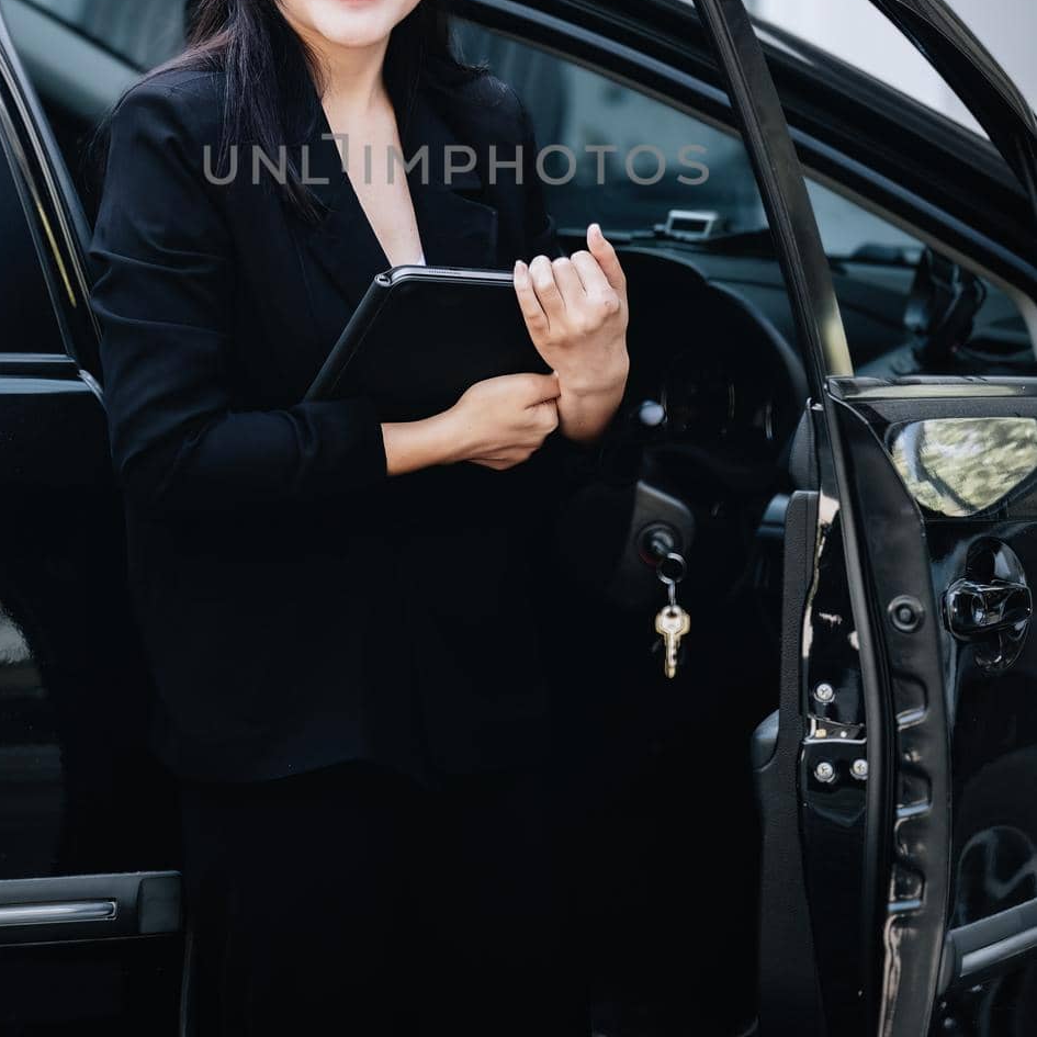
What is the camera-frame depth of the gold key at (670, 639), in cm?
349.8
